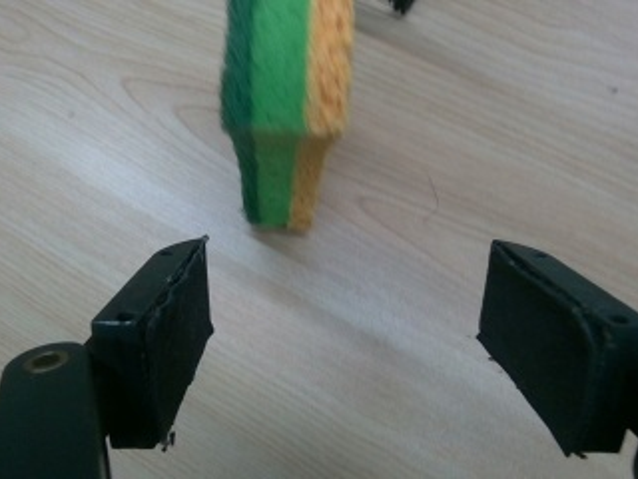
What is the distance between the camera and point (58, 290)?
0.533 feet

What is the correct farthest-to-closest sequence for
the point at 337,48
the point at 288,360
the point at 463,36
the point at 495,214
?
1. the point at 463,36
2. the point at 495,214
3. the point at 288,360
4. the point at 337,48

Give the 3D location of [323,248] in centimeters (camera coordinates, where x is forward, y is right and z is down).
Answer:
(17.3, 0.2, 0.4)

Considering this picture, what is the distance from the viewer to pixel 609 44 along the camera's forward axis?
0.690 feet

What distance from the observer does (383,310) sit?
0.167m

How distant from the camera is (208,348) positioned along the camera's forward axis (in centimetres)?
16.0

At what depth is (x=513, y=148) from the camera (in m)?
0.191

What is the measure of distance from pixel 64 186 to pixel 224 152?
0.219 ft

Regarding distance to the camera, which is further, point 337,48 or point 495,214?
point 495,214

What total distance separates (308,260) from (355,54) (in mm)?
102

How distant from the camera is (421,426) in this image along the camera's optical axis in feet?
0.510

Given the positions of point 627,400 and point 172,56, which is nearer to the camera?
point 627,400

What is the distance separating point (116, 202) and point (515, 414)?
0.569 ft

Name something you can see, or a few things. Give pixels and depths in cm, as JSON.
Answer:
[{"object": "sponge", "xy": [292, 110], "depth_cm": 8.9}]

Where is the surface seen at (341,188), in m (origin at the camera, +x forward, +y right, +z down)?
(0.182, 0.009, -0.021)

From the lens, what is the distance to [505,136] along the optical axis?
19.3 centimetres

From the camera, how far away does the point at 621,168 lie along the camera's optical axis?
0.624ft
